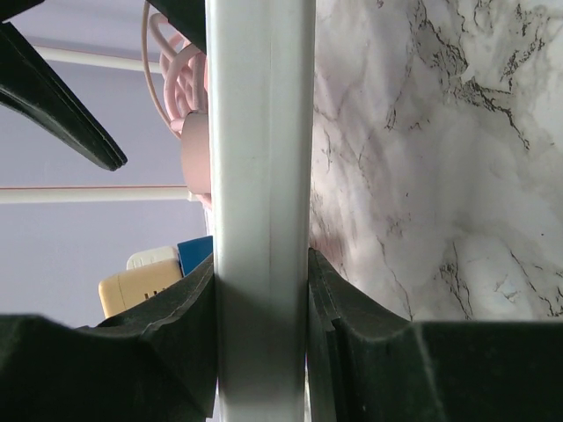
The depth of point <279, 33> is 4in.
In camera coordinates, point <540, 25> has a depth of 5in.
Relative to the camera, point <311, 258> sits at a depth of 5in.
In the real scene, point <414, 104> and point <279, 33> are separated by 4in, point to point.
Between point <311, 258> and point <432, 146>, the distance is 4in.
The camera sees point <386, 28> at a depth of 8in.
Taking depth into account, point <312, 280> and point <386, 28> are 6in apart.
